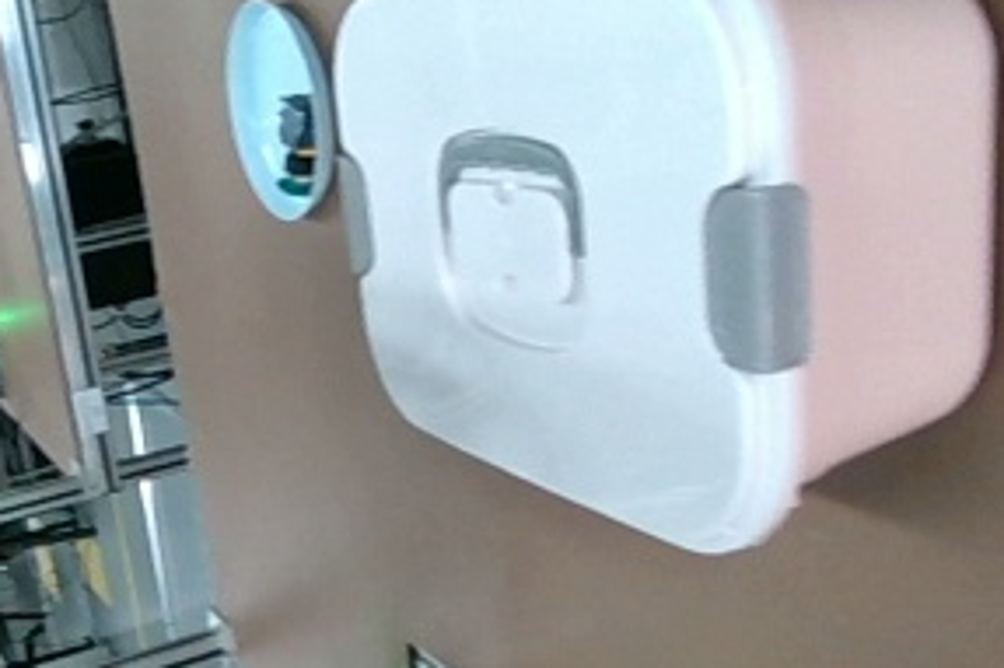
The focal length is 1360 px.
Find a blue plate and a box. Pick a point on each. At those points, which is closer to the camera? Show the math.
Blue plate: at (274, 103), depth ≈ 116.3 cm
Box: at (578, 236), depth ≈ 55.9 cm
Depths: 55.9 < 116.3
Closer to the camera: box
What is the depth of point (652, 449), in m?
0.56
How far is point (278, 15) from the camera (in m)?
1.10
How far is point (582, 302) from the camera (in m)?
0.57
